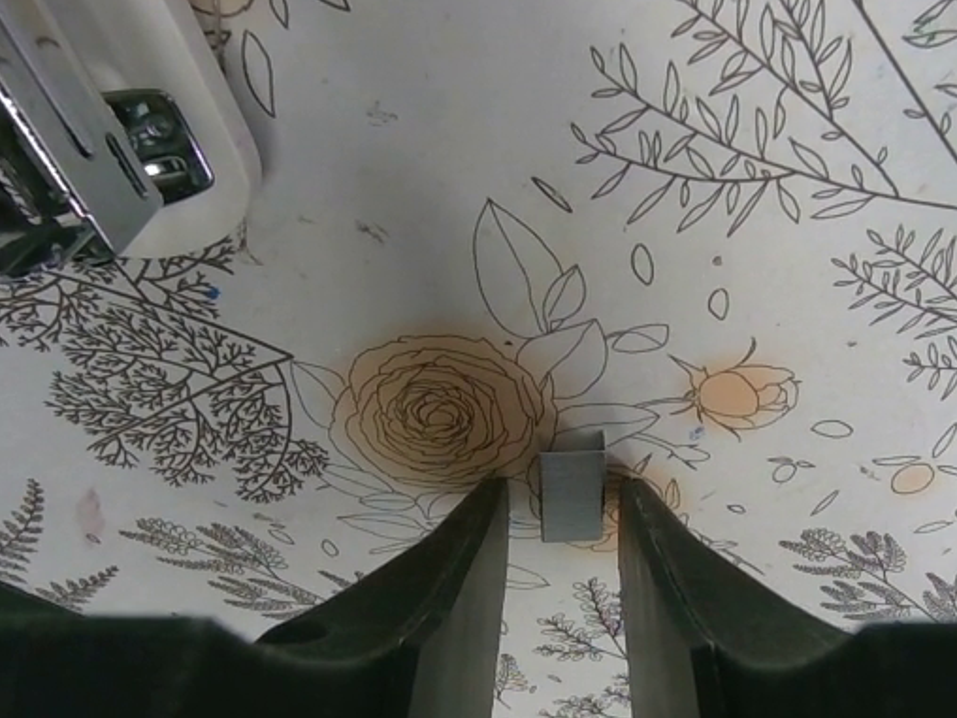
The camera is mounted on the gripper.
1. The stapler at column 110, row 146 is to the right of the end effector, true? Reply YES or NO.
NO
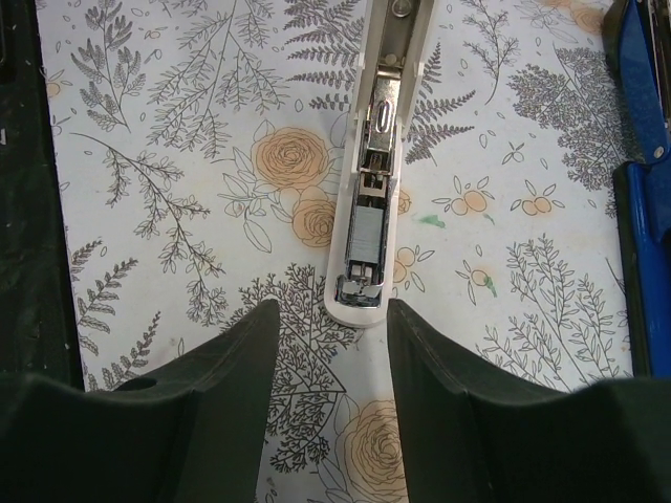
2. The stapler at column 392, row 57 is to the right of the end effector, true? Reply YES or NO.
YES
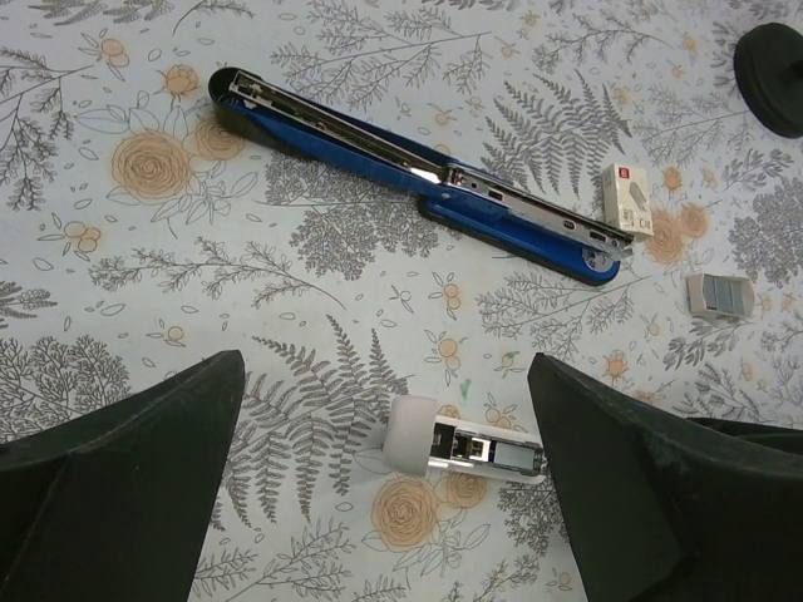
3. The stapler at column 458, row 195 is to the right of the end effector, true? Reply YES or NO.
YES
